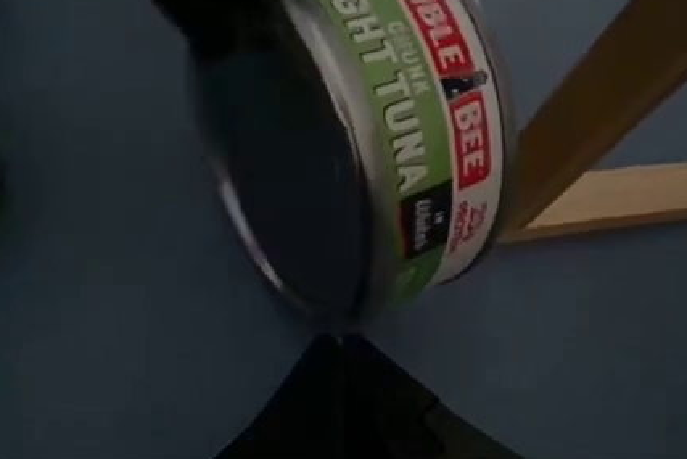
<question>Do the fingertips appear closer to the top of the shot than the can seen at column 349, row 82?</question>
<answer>No.</answer>
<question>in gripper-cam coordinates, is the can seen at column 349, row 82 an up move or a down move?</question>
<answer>Looks like up.</answer>
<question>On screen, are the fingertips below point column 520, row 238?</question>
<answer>Yes.</answer>
